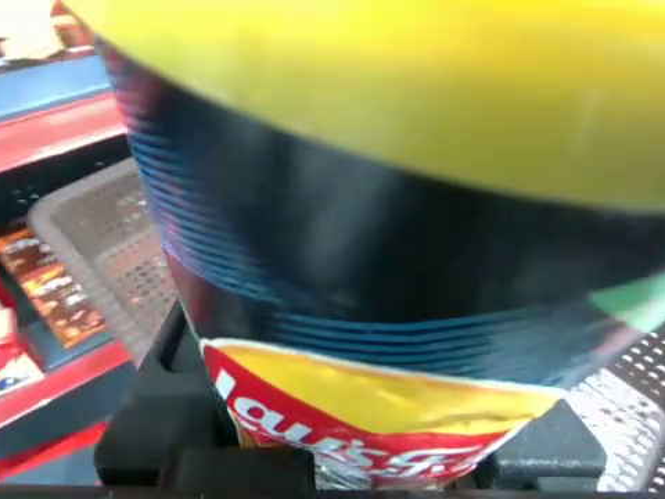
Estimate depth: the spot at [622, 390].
17.5 in or so.
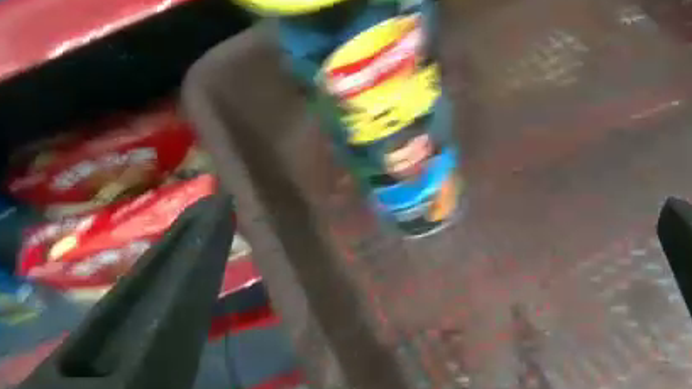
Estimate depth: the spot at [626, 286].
13.2 in or so.
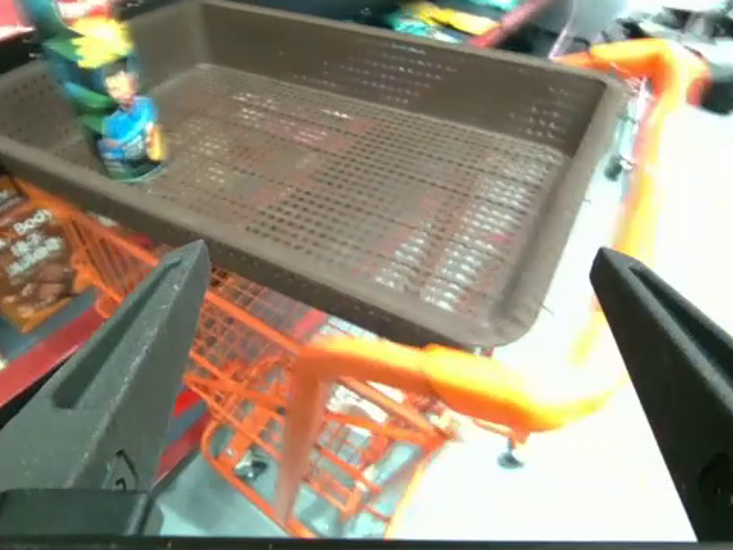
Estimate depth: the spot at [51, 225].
28.1 in or so.
